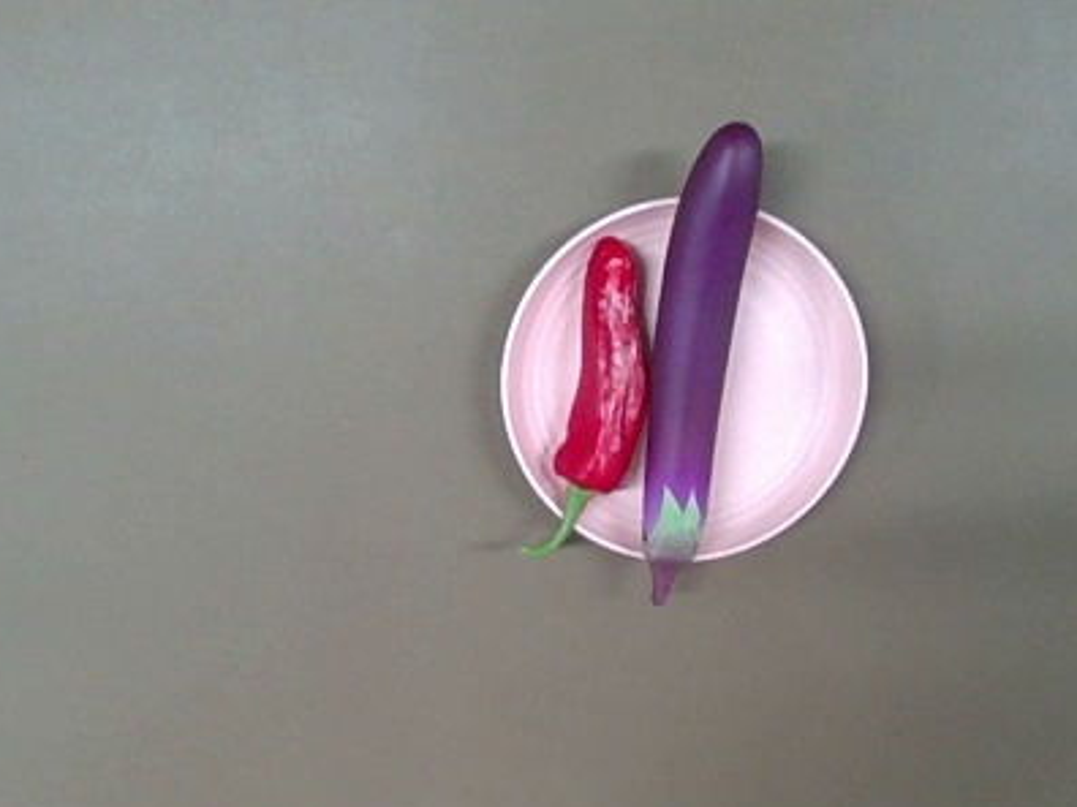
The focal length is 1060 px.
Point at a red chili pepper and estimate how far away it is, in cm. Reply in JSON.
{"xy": [610, 406], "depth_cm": 56.3}
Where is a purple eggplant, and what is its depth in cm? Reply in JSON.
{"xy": [719, 202], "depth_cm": 50.6}
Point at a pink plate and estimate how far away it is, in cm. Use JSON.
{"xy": [798, 365], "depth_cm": 58.7}
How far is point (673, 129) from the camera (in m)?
0.559
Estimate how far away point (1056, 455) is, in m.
0.599
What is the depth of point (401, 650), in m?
0.654
